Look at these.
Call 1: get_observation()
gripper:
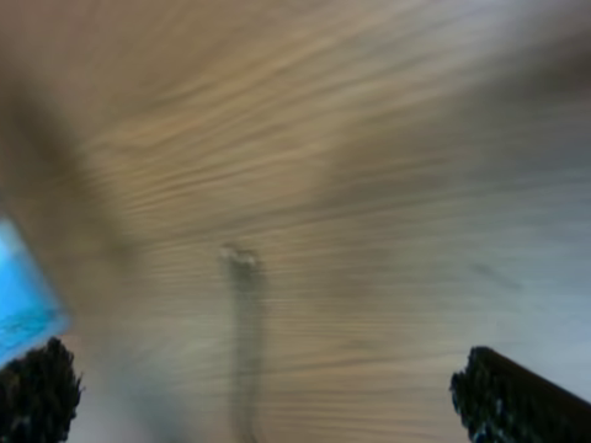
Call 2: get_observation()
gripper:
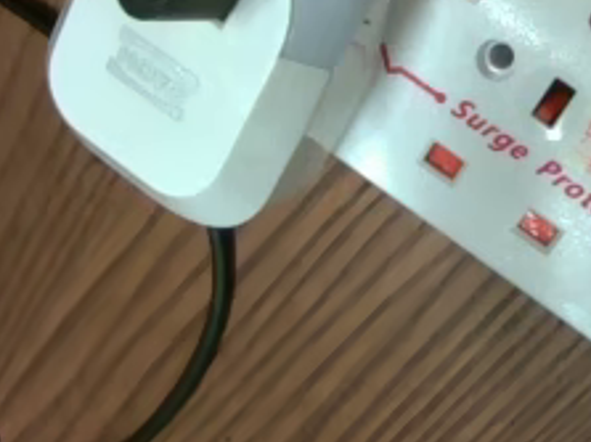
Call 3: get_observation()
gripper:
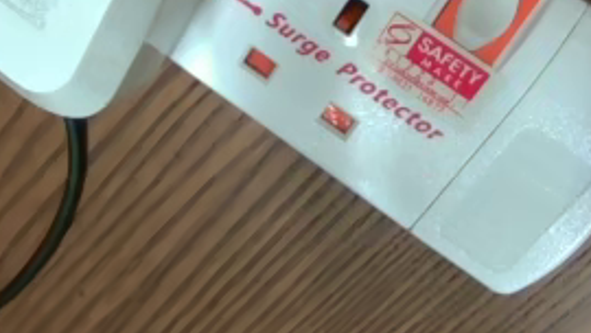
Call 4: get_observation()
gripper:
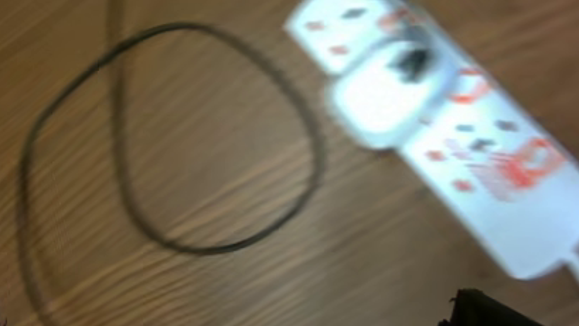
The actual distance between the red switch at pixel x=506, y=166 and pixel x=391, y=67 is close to nine centimetres.
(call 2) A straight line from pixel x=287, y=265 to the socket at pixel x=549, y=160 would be eight centimetres long.
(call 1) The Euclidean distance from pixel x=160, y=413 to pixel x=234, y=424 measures fourteen centimetres.
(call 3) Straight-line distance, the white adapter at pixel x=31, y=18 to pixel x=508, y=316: fifteen centimetres.
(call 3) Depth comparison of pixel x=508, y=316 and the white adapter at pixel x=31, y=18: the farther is pixel x=508, y=316.
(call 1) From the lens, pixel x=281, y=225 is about twenty-two centimetres away.
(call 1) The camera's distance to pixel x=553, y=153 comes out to fourteen centimetres.
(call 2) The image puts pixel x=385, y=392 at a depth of twenty-two centimetres.
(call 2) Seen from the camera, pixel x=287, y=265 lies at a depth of twenty-two centimetres.
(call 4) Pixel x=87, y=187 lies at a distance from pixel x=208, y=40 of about fifteen centimetres.
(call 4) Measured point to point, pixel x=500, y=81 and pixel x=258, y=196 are seventeen centimetres apart.
